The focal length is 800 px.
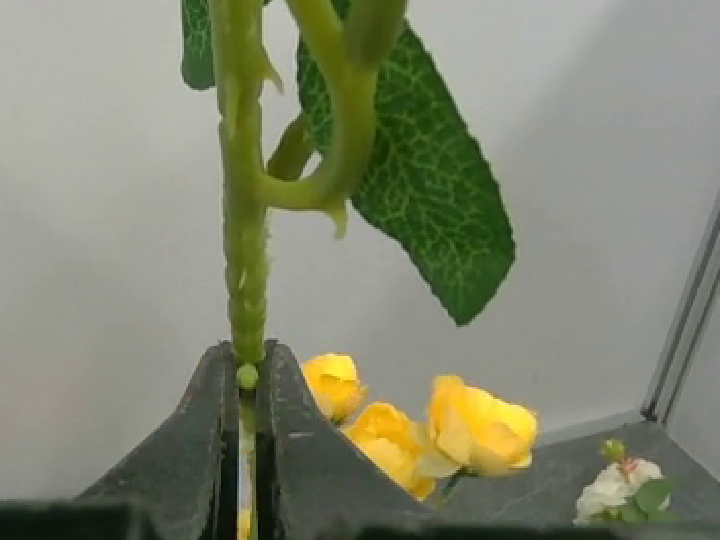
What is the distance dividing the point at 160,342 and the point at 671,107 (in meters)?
0.604

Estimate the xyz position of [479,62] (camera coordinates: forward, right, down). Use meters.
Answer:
(0.778, 0.112, -0.198)

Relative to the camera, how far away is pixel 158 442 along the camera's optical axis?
9.7 cm

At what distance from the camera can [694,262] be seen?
3.486 feet

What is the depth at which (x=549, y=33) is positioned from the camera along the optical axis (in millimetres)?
797

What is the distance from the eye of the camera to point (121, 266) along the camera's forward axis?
0.720 meters

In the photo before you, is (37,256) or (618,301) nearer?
(37,256)

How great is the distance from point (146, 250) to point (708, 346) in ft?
2.463

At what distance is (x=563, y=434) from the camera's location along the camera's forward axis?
1099 mm

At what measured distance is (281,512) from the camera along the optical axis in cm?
7.7

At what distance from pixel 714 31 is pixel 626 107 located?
0.119 meters

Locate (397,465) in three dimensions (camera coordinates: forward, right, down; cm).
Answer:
(38.1, 1.7, 9.1)

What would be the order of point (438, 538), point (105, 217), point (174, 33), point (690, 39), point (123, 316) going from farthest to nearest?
1. point (690, 39)
2. point (123, 316)
3. point (105, 217)
4. point (174, 33)
5. point (438, 538)

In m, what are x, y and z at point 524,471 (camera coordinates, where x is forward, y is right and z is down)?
(1.020, 0.199, 0.248)

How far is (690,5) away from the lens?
85.2 centimetres

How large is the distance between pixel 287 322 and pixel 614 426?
1.752 feet

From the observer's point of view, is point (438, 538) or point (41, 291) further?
point (41, 291)

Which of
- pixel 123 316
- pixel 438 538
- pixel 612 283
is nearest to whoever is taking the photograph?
pixel 438 538

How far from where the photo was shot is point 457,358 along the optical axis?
967mm

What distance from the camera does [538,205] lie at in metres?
0.903

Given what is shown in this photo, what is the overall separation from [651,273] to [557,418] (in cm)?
22.6

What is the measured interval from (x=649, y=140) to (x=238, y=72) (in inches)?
35.49

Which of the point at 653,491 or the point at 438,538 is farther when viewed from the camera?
the point at 653,491
